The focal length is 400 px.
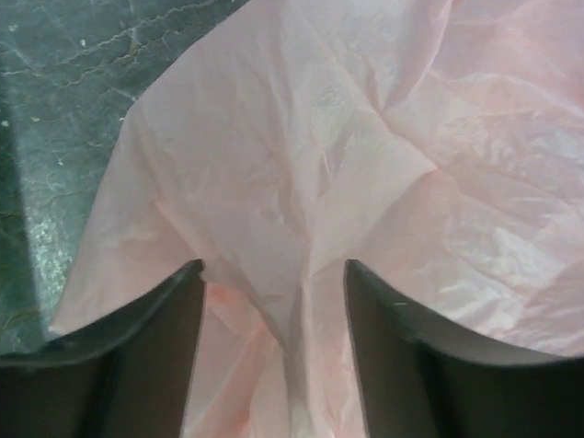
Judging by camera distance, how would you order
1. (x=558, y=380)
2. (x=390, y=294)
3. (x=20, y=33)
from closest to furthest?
(x=558, y=380) → (x=390, y=294) → (x=20, y=33)

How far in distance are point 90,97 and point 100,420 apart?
0.186 metres

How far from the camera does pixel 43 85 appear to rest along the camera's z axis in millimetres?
193

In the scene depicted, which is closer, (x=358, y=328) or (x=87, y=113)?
(x=358, y=328)

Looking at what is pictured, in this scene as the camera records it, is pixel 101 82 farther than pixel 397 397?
Yes

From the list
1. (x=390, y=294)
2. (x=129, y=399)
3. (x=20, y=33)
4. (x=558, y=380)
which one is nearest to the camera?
(x=558, y=380)

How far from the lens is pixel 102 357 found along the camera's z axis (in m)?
0.063

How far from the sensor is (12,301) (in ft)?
0.679

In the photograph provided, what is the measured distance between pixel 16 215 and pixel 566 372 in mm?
234

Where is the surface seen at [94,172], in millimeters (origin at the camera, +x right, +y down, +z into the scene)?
(-106, -25, 210)

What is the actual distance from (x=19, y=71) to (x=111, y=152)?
55 mm

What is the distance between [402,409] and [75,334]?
69mm

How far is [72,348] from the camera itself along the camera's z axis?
70 mm

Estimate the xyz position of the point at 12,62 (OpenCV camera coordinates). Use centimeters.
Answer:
(-13.5, -7.6, 18.7)

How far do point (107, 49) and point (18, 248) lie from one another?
0.114m

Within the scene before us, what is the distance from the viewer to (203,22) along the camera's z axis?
215 mm

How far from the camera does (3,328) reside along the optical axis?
0.208 m

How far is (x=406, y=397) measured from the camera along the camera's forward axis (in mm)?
80

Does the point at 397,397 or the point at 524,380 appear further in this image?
the point at 397,397

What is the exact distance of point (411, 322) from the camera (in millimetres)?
88

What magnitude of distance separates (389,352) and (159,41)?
19.5 centimetres

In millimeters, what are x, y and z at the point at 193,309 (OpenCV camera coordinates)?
(-32, 29, 127)

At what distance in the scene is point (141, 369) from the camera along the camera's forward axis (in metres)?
0.078
